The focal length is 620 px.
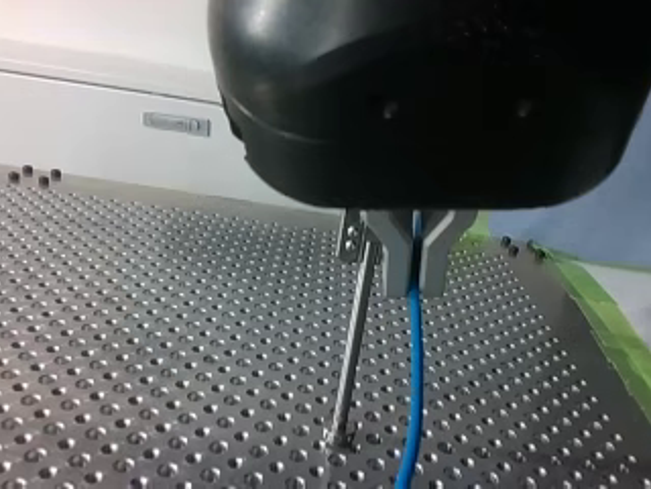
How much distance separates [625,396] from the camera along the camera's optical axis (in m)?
0.415

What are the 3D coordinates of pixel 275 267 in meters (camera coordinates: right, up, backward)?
(-0.043, -0.020, -0.540)

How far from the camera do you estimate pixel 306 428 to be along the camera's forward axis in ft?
1.113

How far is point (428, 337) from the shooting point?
45.7 centimetres

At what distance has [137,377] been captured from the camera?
0.363 metres

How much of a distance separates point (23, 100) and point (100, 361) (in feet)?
2.995

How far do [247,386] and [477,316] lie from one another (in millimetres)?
221

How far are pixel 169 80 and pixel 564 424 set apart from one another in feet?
3.247

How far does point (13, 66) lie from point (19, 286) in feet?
2.693

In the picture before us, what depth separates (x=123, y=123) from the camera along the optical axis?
3.753ft

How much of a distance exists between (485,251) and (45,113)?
0.854 m

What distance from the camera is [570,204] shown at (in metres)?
0.915

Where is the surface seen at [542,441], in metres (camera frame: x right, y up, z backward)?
(0.129, -0.117, -0.358)

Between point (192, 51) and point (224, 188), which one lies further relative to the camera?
point (192, 51)

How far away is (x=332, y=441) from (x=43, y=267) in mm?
279

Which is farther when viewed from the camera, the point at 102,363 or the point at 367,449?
the point at 102,363

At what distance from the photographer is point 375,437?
34.1 centimetres

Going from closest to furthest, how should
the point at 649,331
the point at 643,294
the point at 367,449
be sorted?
the point at 367,449, the point at 649,331, the point at 643,294

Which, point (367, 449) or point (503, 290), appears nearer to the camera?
point (367, 449)

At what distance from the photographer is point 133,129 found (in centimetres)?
114.7

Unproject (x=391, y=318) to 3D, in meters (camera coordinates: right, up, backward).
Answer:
(0.051, -0.058, -0.477)

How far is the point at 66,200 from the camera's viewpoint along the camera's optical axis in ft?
2.047

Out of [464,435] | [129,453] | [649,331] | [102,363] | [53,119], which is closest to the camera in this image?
[129,453]
